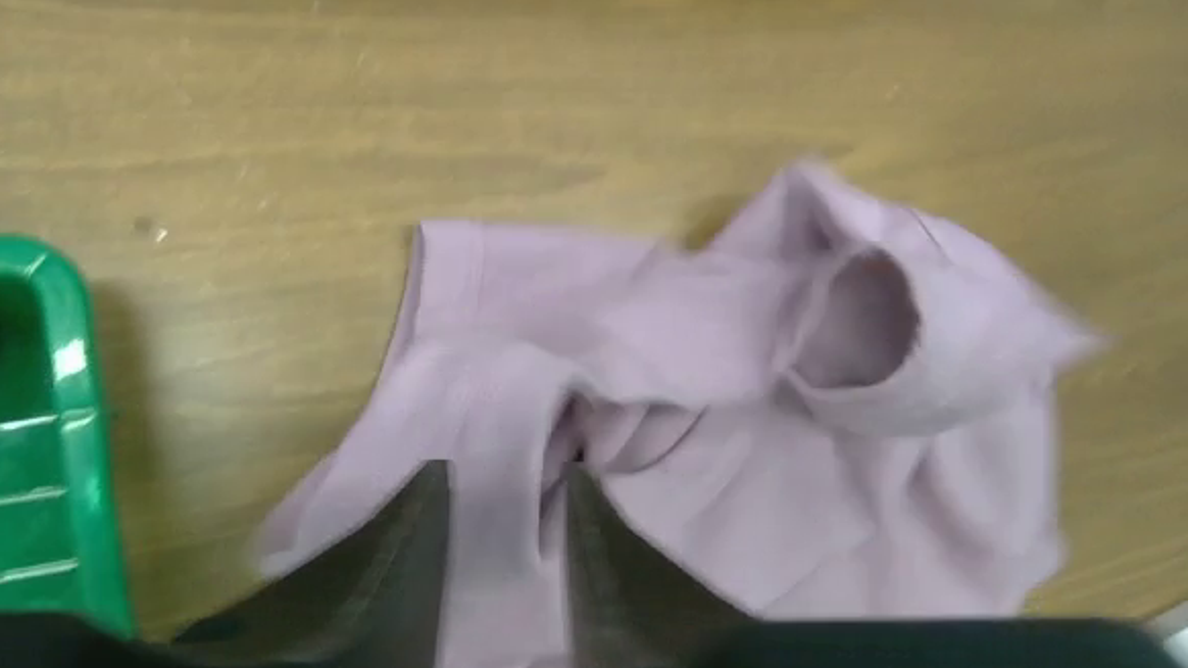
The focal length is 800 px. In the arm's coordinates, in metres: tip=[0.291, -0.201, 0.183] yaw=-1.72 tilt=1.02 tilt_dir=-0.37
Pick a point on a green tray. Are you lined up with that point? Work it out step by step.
Green tray: at (11, 530)
Where the gripper would land if lowered vertically: (381, 474)
Gap right in the picture: about -0.121 m
Gap up in the picture: about -0.018 m
Picture right, in the arm's axes = (cos(yaw), sin(yaw)) = (cos(-1.72), sin(-1.72)) = (-0.149, -0.989)
Picture up, in the arm's axes = (-sin(yaw), cos(yaw)) = (0.989, -0.149)
Move = gap right * picture right + gap up * picture up = -0.121 * (-0.149, -0.989) + (-0.018) * (0.989, -0.149) = (0.000, 0.122) m
Target = tip + move = (0.291, -0.201) + (0.000, 0.122) = (0.291, -0.079) m
Distance to move = sqrt(0.000^2 + 0.122^2) = 0.122 m
Lined up (within 0.02 m)? 0.122 >= 0.02, so no
